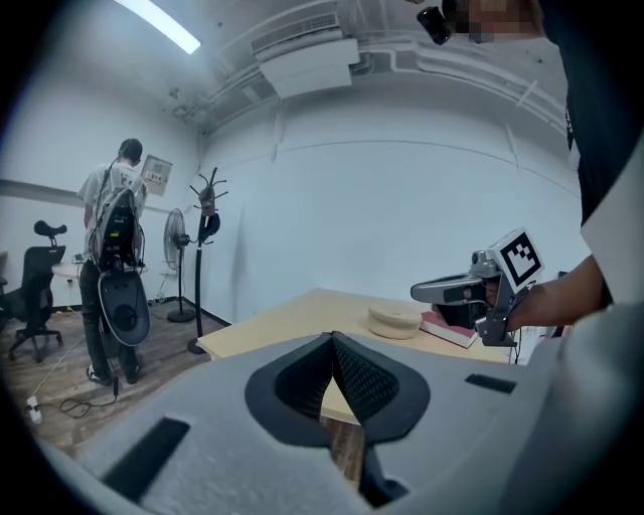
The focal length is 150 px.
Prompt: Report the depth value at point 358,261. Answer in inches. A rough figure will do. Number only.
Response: 49

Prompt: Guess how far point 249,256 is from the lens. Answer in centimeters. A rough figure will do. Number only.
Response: 157

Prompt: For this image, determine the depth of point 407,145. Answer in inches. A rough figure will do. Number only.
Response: 43

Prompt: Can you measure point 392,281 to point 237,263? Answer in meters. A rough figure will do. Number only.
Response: 1.62

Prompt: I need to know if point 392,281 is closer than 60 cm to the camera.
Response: No.

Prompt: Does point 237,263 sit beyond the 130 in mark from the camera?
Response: No.

